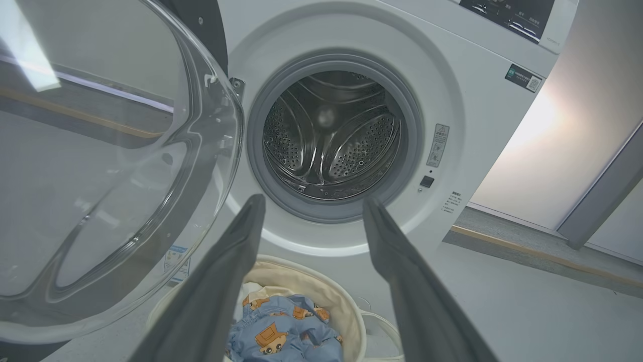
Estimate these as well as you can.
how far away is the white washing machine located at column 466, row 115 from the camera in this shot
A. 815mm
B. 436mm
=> B. 436mm
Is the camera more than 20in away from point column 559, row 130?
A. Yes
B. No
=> A. Yes
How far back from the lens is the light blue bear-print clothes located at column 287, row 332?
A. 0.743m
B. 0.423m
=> B. 0.423m
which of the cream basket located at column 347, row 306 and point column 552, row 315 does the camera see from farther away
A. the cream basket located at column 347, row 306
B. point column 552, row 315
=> B. point column 552, row 315
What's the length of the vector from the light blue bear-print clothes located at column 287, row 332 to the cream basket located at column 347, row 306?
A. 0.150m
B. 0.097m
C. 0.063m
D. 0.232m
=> A. 0.150m
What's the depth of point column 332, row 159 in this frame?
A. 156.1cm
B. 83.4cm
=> B. 83.4cm
